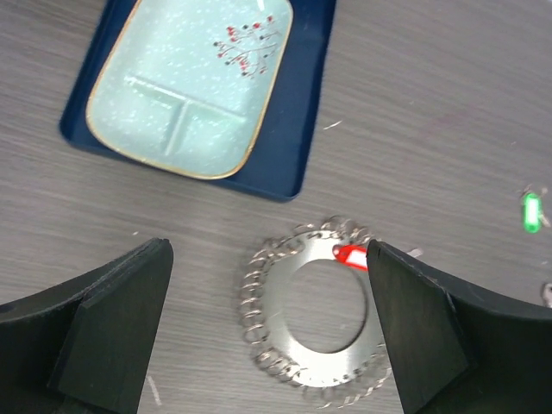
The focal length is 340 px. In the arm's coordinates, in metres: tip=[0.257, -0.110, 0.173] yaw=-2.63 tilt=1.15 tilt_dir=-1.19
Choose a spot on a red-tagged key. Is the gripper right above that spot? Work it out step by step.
Red-tagged key: pixel (351, 256)
Going straight down, the gripper lands at: (218, 273)
Offset right in the picture ≈ 0.123 m
Offset up in the picture ≈ 0.017 m
Picture right, in the arm's axes = (cos(yaw), sin(yaw)) = (cos(-2.63), sin(-2.63)) = (-0.872, -0.490)
Picture up, in the arm's axes = (-sin(yaw), cos(yaw)) = (0.490, -0.872)
Move = offset right × picture right + offset up × picture up = 0.123 × (-0.872, -0.490) + 0.017 × (0.490, -0.872) = (-0.099, -0.075) m
New position = tip + move = (0.257, -0.110) + (-0.099, -0.075) = (0.158, -0.185) m
Length of the move = √((-0.099)² + (-0.075)²) = 0.124 m
Lined up (within 0.02 m)? 0.124 ≥ 0.02, so no
